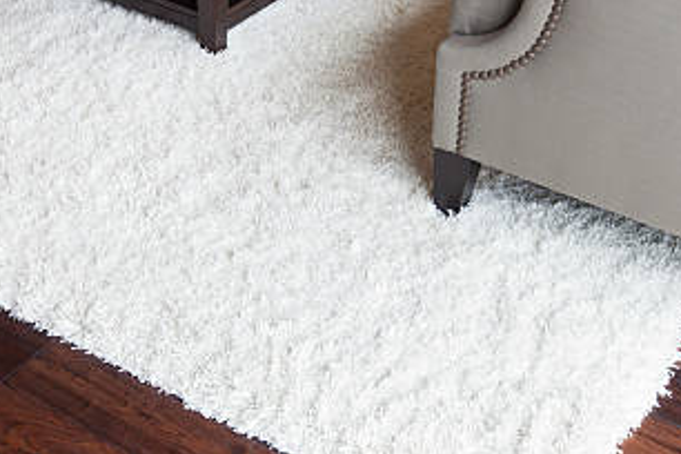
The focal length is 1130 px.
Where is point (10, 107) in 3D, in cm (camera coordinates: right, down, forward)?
(-67, -24, 226)

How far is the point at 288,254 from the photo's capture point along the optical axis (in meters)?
1.95

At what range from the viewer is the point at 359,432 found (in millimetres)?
1644

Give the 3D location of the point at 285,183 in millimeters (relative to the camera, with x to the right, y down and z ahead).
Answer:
(-102, -81, 2108)

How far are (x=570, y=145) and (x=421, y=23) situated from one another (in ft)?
2.83

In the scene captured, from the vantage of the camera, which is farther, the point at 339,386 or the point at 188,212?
the point at 188,212

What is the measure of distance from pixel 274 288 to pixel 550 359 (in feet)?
1.51

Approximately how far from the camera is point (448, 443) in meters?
1.64

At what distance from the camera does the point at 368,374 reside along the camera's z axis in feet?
5.69

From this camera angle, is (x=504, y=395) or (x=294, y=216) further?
(x=294, y=216)

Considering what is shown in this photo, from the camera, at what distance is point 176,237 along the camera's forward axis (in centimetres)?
197

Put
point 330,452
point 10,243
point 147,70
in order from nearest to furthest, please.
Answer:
point 330,452
point 10,243
point 147,70

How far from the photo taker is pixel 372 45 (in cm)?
253

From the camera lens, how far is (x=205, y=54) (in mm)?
2467

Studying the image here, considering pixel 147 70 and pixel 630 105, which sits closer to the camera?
pixel 630 105

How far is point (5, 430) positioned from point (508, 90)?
95 centimetres

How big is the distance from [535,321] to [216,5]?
1025mm

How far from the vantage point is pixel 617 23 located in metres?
1.69

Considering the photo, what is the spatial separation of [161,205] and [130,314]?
286 mm

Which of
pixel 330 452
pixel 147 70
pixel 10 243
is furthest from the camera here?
pixel 147 70

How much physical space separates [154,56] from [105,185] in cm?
48

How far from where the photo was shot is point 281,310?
6.04ft

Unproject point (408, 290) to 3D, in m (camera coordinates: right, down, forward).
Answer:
(0.11, 0.11, 1.89)
